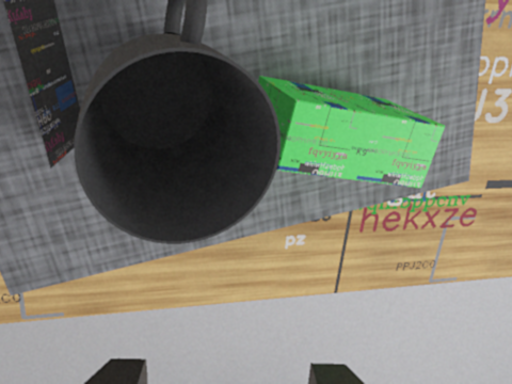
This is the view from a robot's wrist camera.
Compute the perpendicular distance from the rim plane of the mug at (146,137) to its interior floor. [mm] 119
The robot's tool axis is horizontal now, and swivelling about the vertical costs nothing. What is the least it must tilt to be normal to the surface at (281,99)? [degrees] 0
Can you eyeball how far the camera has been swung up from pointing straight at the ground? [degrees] 29
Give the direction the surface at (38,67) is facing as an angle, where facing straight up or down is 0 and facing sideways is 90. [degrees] 70
